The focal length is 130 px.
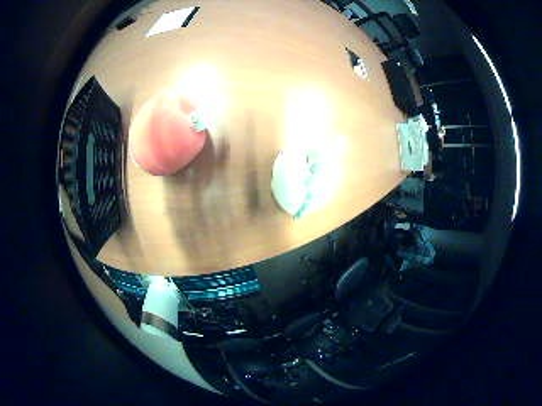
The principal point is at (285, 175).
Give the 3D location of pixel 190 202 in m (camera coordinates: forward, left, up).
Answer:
(0.199, 0.180, -0.056)

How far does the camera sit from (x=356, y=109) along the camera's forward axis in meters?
0.414

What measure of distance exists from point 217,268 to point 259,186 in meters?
0.218

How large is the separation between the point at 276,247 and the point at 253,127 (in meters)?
0.289

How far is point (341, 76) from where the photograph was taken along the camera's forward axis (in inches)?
14.65

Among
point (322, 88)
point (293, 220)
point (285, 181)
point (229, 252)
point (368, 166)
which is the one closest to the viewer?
point (285, 181)

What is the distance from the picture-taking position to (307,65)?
0.988 ft

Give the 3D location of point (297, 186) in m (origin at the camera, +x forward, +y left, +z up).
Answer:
(0.198, -0.018, -0.022)

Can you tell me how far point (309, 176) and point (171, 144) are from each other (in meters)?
0.190

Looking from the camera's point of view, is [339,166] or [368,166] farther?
[368,166]

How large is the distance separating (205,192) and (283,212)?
0.176 metres

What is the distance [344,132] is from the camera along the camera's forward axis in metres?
0.379

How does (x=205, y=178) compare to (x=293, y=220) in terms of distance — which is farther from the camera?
(x=293, y=220)

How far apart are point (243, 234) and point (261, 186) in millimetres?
113

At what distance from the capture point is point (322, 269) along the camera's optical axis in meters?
1.430

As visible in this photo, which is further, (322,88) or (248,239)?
(322,88)

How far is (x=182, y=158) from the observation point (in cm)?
13.6

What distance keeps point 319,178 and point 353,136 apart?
0.319m

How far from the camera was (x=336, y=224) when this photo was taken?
1.268ft

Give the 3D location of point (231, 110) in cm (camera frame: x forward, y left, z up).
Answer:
(22.4, 10.9, 12.4)

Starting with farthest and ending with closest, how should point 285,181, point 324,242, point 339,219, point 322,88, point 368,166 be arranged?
point 324,242
point 368,166
point 339,219
point 322,88
point 285,181

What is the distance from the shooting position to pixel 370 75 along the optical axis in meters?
0.497

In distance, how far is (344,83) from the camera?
1.247 ft
